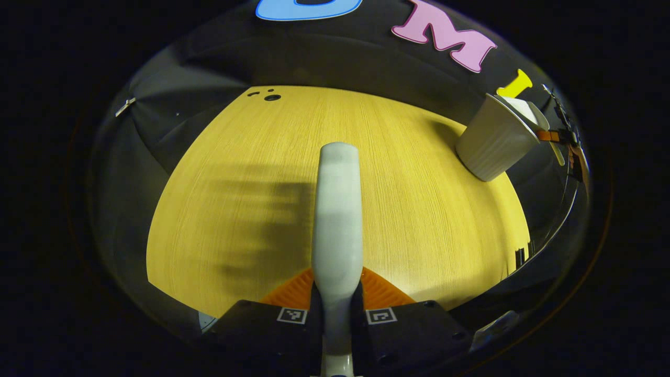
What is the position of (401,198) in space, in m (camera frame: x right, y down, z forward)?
(0.120, 0.014, 0.283)

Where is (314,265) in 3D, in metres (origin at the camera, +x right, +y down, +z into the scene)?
(-0.013, 0.057, 0.104)

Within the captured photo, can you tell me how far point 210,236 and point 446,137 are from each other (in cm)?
68.4

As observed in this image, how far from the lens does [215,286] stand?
0.517 ft

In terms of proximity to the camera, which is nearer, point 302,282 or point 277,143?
point 302,282

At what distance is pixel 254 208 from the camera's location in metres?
0.236

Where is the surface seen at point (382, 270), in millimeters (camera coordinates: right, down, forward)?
(69, 129, 210)

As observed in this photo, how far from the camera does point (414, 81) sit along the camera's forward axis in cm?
40.8

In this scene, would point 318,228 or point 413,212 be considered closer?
point 318,228

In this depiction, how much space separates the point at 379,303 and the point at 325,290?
37mm

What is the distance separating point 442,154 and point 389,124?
0.177 m

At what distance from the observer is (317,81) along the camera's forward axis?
0.474 meters

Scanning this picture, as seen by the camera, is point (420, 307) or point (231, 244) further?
point (231, 244)

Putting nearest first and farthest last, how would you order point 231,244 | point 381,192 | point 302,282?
point 302,282 < point 231,244 < point 381,192

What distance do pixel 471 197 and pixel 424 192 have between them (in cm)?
16.6

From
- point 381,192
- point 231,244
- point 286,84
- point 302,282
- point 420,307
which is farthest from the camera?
point 286,84

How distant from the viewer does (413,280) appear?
7.97 inches

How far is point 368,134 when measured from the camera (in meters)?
0.372

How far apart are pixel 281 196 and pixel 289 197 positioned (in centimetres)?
1.4

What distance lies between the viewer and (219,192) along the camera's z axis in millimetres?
238

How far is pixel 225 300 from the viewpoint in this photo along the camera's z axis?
0.149m

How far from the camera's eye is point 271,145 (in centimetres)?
31.0

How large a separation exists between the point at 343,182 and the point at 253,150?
0.846 feet
